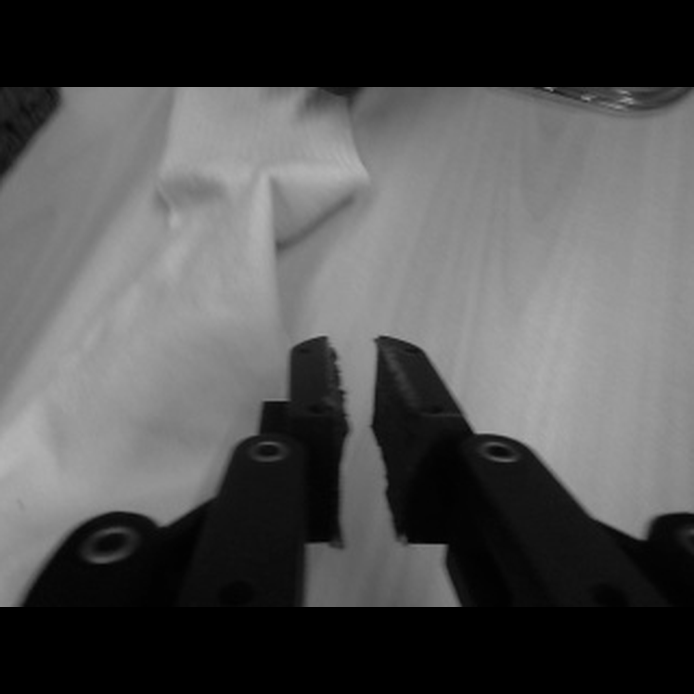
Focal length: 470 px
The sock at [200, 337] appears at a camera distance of 13.5cm.
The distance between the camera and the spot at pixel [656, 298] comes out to 16.3cm.
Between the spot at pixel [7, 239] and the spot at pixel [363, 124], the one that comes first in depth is the spot at pixel [7, 239].
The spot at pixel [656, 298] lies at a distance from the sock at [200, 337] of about 14.9cm.
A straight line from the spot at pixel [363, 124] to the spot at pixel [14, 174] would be 13.6cm long.
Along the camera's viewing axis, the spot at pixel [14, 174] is 16.9cm out.
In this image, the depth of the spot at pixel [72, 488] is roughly 10.6cm.
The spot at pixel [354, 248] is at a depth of 16.5cm.
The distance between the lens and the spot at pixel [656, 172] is 18.6cm.
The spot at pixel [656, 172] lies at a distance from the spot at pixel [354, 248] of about 12.0cm.
